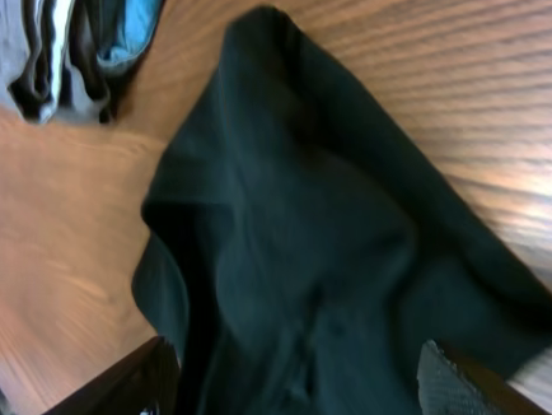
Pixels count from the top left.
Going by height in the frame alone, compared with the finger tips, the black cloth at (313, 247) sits higher.
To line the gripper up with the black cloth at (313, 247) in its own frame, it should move 0.3 in to the right and 1.5 in down.
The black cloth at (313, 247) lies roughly 4.9 in from the fingertips.
